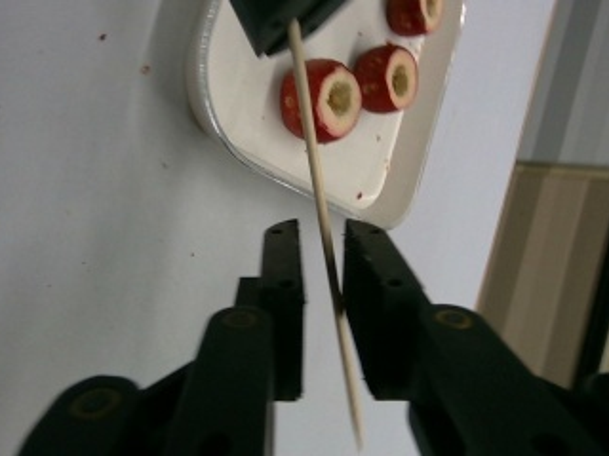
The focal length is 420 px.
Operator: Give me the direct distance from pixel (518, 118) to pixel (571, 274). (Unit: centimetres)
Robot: Just about 103cm.
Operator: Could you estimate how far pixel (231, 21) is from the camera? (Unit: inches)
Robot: Somewhere near 5in.
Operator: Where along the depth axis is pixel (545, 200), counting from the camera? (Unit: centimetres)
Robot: Approximately 131cm.
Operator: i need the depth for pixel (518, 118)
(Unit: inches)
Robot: 17in.
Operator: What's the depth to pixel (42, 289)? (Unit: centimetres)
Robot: The depth is 11cm.
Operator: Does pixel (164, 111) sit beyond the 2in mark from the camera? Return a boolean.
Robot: True
